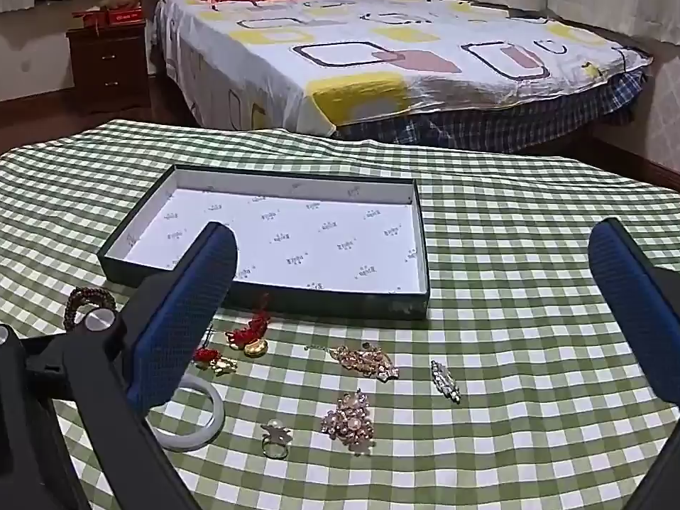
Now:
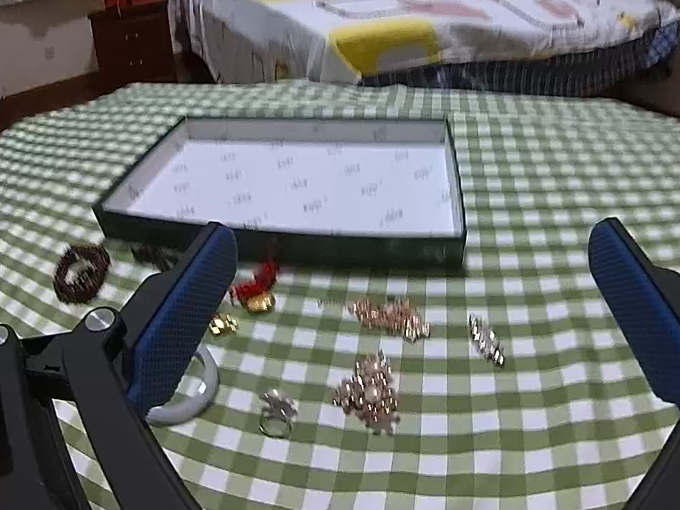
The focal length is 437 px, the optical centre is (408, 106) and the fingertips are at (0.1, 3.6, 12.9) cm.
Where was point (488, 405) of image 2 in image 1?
[446, 433]
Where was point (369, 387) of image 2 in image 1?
[351, 417]
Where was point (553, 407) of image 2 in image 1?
[499, 436]
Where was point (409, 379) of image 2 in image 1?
[382, 412]
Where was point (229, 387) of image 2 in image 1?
[234, 418]
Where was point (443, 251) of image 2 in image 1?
[410, 306]
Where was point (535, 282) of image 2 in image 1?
[488, 333]
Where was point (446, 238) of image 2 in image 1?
[413, 294]
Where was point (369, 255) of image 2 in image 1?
[347, 308]
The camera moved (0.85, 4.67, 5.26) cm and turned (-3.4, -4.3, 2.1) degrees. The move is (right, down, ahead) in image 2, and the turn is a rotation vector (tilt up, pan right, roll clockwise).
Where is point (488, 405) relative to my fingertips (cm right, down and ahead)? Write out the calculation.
In image 1: (446, 433)
Lens distortion: too large to triangulate
Estimated depth ≈ 20.8 cm
Right of the camera ≈ 4.7 cm
Down from the camera ≈ 17.4 cm
From the fingertips = (right, down, depth) - fingertips = (4.7, 17.4, 20.8) - (0.1, 3.6, 12.9) = (4.6, 13.8, 7.9) cm
Between the fingers? no
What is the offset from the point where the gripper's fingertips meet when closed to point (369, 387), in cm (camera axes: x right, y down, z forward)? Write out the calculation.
In image 1: (351, 417)
Lens distortion: too large to triangulate
Estimated depth ≈ 22.1 cm
Right of the camera ≈ -2.3 cm
Down from the camera ≈ 16.7 cm
From the fingertips = (right, down, depth) - fingertips = (-2.3, 16.7, 22.1) - (0.1, 3.6, 12.9) = (-2.4, 13.1, 9.2) cm
Between the fingers? no
